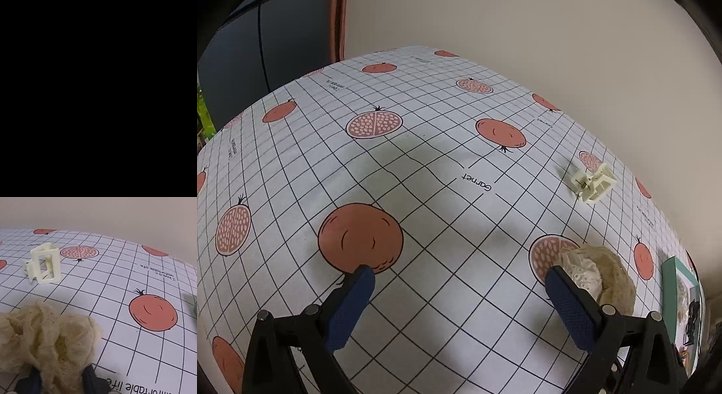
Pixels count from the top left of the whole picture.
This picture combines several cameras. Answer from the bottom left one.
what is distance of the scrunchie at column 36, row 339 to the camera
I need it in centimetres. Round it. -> Approximately 9 cm
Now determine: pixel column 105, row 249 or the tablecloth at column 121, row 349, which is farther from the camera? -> Pixel column 105, row 249
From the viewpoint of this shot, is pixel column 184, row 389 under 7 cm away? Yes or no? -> No
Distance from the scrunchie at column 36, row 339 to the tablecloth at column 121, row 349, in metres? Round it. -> Approximately 0.08 m
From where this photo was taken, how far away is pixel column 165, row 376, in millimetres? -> Approximately 122 mm
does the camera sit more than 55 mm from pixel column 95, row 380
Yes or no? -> Yes
